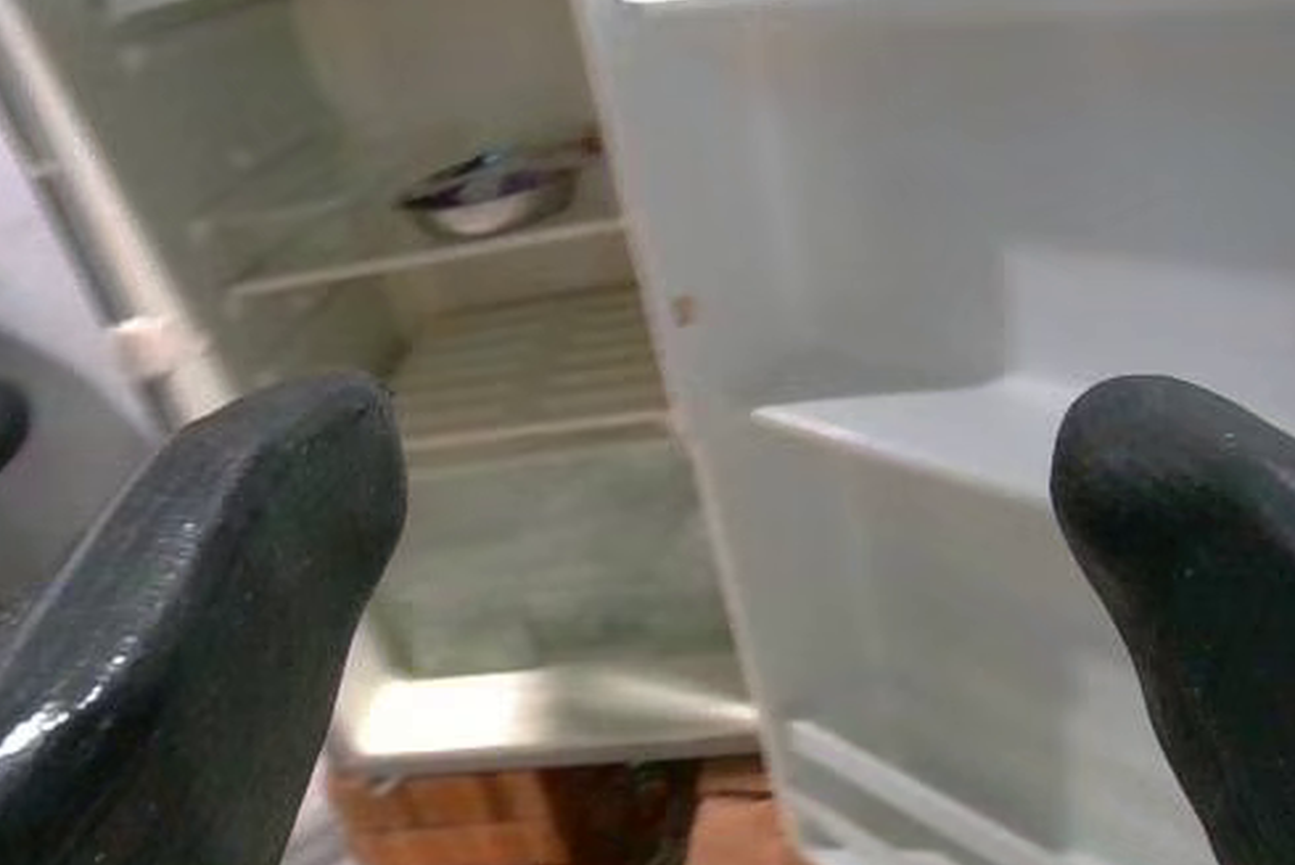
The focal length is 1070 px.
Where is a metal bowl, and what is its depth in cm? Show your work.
Location: (498, 191)
Edges: (418, 223), (569, 164)
Size in the image = sqrt((569 - 418)^2 + (223 - 164)^2) = 162 px
Physical size: about 12.2 cm
Distance from the camera = focal length * physical size / size in the image = 1070 * 12.2 / 162 = 80.6 cm
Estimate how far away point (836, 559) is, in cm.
60.0
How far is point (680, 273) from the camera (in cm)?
53.3
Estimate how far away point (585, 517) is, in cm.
89.3
